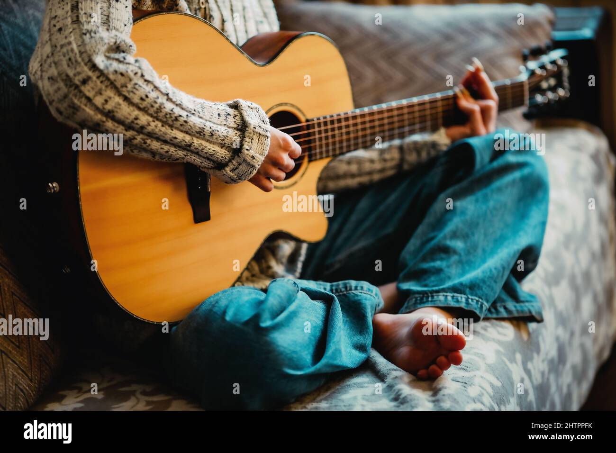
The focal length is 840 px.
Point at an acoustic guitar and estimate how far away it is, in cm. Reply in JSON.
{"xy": [242, 212], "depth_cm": 146.4}
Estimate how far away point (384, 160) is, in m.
1.762
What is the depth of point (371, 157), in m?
1.763
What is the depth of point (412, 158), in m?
1.770
